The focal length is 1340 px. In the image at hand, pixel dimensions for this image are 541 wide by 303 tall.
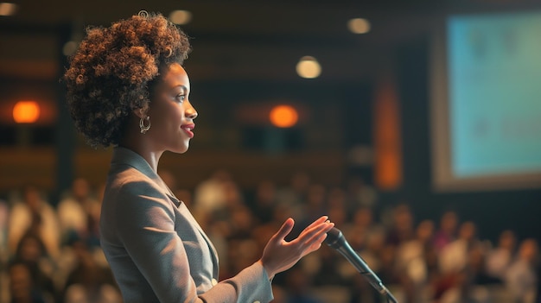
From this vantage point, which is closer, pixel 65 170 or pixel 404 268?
pixel 404 268

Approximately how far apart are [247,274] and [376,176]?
15255 mm

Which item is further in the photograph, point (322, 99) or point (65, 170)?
point (322, 99)

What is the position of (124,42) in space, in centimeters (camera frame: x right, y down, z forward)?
(-24, -18, 224)

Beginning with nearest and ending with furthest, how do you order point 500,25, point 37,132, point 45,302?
point 45,302 < point 500,25 < point 37,132

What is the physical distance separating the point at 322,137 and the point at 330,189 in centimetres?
334

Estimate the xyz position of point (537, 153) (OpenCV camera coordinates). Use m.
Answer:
(2.52, 0.02, 12.68)

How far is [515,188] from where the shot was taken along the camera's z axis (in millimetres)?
13633

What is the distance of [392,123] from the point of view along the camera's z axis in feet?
55.5

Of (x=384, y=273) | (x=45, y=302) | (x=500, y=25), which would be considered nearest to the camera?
(x=45, y=302)

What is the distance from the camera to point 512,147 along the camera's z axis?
12663 mm

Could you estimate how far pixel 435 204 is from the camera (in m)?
13.9

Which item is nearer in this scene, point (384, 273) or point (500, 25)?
point (384, 273)

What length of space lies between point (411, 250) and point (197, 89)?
6.98m

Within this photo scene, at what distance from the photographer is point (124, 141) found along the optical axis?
2.31 meters

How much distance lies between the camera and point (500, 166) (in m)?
12.9

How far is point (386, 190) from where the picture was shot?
14288 mm

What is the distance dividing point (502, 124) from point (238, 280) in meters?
10.8

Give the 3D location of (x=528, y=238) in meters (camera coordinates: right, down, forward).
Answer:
(2.47, 0.84, 12.87)

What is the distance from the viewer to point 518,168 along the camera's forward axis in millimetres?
12912

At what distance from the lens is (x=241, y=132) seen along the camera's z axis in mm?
17513

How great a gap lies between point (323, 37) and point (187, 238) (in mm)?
12454

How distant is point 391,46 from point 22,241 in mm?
7468
